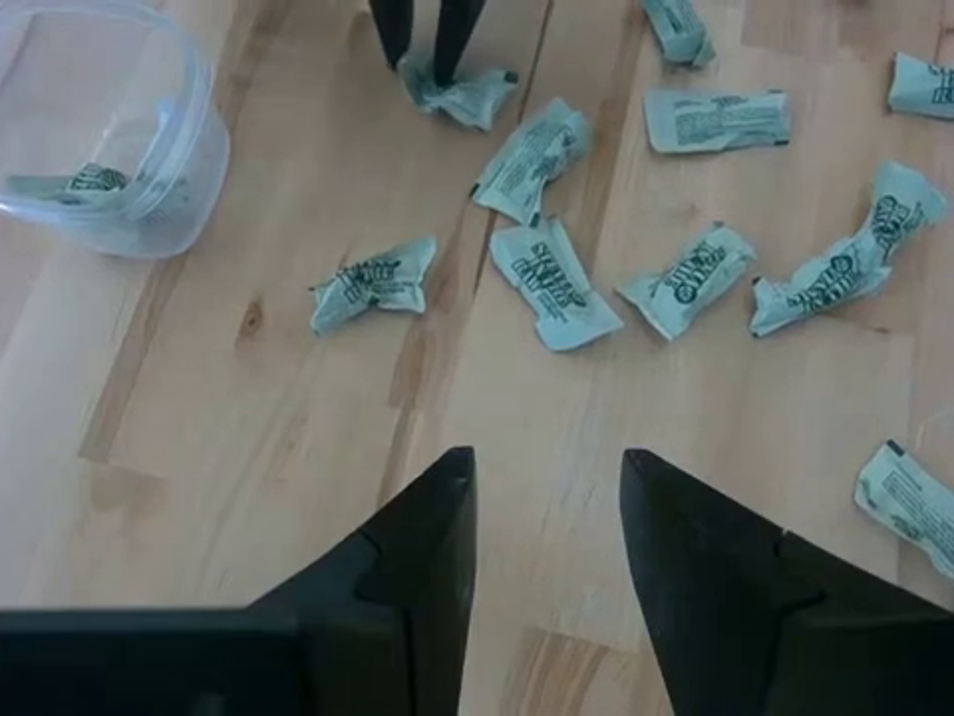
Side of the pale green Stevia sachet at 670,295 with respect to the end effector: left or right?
right
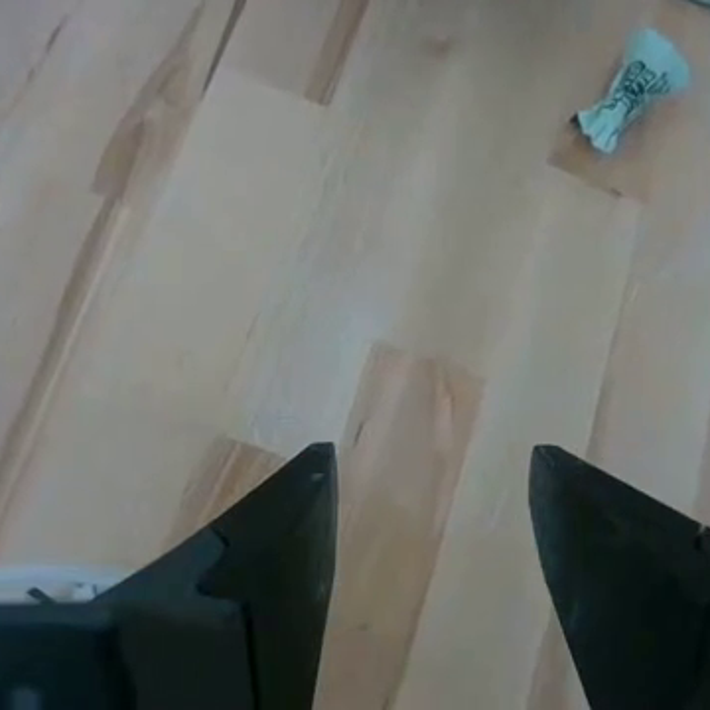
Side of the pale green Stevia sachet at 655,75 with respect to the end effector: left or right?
right
